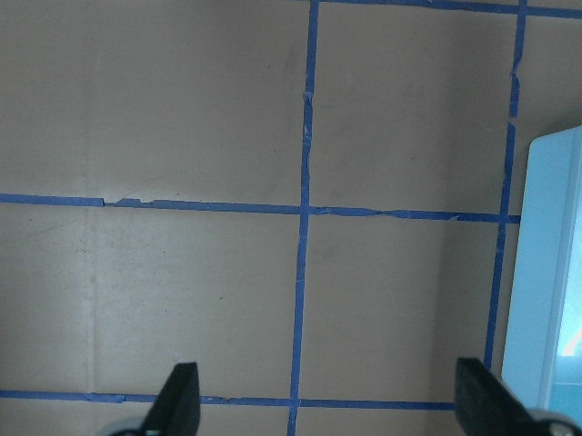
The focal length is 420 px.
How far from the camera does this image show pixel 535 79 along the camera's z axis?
488 millimetres

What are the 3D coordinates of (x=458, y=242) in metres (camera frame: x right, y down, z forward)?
(0.199, 0.029, 0.508)

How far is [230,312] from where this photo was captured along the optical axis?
509 mm

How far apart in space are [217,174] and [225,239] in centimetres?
7.6

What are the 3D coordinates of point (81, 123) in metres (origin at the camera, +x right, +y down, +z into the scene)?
(-0.239, -0.107, 0.478)

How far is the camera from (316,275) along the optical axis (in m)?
0.51

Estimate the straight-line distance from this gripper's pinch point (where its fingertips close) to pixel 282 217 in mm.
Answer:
344

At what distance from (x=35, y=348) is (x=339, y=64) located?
0.49 m

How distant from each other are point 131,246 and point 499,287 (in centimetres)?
44.5

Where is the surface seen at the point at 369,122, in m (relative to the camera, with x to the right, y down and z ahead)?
(0.088, -0.111, 0.488)

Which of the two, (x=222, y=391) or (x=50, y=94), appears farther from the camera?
(x=222, y=391)

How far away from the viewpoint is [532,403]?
0.45 m

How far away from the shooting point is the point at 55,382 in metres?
0.51

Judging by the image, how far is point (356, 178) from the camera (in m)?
0.49

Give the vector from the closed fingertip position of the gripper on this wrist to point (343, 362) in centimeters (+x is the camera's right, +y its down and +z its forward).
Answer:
(5.0, 12.1, 36.1)

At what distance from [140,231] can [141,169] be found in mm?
72

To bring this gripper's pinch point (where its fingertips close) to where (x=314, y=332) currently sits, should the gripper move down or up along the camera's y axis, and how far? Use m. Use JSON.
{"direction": "down", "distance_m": 0.082}

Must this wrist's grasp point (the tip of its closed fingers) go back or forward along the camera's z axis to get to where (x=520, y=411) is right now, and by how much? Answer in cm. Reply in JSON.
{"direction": "back", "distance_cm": 4.9}

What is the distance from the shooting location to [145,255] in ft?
1.63

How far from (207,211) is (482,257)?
0.33 metres

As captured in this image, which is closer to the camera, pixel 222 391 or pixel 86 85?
pixel 86 85

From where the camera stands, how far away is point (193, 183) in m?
0.49

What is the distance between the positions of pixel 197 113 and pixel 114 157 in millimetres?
109

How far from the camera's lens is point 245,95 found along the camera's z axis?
480 millimetres
